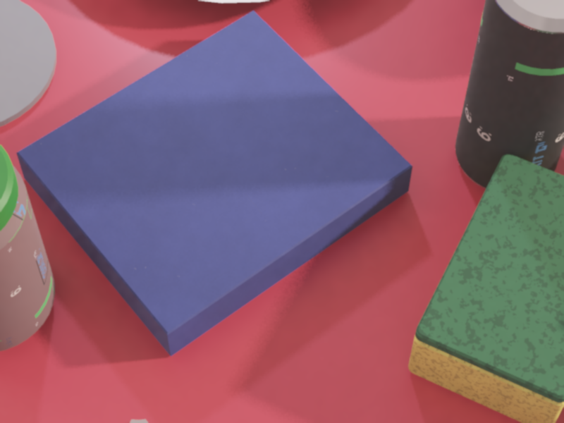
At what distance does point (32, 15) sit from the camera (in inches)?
27.34

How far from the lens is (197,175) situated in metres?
0.615

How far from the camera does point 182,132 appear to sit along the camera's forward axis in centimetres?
62.8

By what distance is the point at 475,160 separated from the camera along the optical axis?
623mm

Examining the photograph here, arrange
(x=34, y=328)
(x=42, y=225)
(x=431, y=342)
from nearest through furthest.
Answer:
(x=431, y=342)
(x=34, y=328)
(x=42, y=225)

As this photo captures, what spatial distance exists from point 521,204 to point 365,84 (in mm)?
129

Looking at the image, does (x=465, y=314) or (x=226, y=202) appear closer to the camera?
(x=465, y=314)

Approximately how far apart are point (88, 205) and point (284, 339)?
0.375ft

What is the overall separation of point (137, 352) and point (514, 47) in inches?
8.77

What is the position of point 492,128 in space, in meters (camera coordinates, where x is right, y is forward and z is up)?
(0.100, 0.595, 0.039)

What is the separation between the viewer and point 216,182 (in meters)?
0.613

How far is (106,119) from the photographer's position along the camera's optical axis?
632mm

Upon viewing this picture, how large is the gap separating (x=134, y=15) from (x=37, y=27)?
2.10 inches

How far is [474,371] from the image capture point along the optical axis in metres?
0.553

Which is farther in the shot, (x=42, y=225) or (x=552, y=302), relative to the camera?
(x=42, y=225)

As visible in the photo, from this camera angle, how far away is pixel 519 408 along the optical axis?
56.1 centimetres

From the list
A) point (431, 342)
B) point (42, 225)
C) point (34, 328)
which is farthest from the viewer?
point (42, 225)

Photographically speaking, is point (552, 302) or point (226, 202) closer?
point (552, 302)

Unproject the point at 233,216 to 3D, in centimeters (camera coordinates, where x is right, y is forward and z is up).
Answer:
(-2.3, 60.2, -0.2)

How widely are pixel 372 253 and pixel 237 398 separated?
3.98 inches

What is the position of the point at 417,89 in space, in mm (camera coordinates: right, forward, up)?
(73, 673, 65)

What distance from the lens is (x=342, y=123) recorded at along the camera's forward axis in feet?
2.072

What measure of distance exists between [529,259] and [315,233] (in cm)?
10.1
